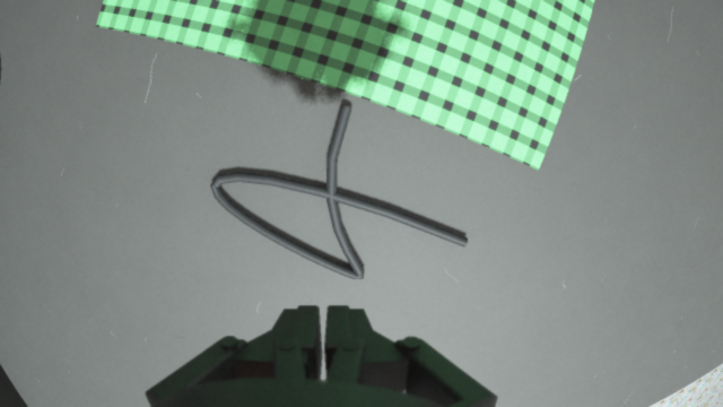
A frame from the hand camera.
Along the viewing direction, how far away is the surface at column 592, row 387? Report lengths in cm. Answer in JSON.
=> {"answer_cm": 27.6}
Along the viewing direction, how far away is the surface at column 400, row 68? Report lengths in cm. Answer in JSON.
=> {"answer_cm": 19.8}
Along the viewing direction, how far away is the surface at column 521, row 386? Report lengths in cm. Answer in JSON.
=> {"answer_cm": 27.0}
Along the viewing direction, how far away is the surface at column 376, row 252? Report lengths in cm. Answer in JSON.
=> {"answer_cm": 23.2}
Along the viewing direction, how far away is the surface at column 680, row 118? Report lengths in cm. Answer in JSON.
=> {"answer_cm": 20.2}
